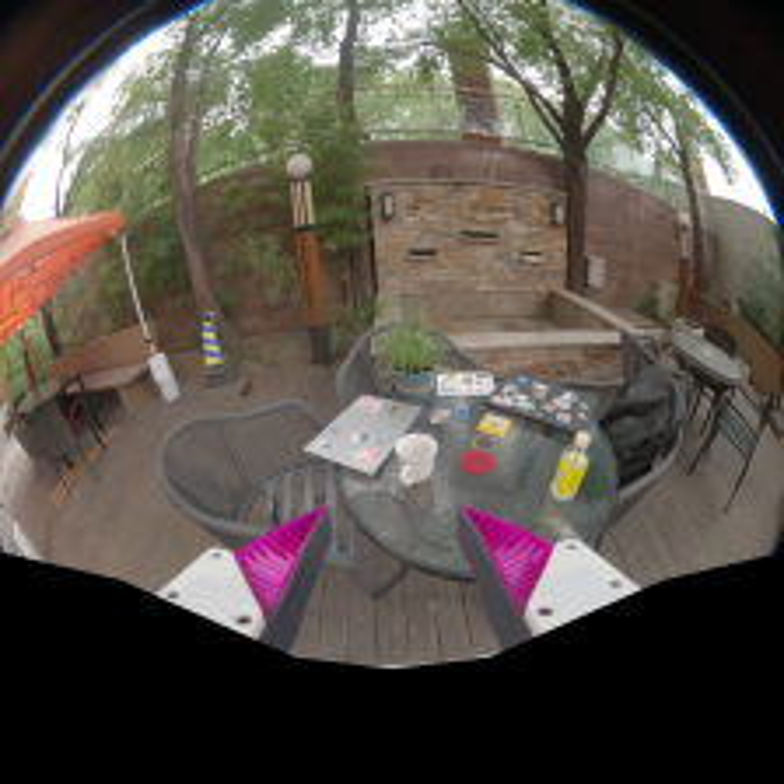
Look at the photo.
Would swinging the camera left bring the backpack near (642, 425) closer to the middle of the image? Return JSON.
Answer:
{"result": "no"}
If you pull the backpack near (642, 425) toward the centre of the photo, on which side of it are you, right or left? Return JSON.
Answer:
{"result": "left"}
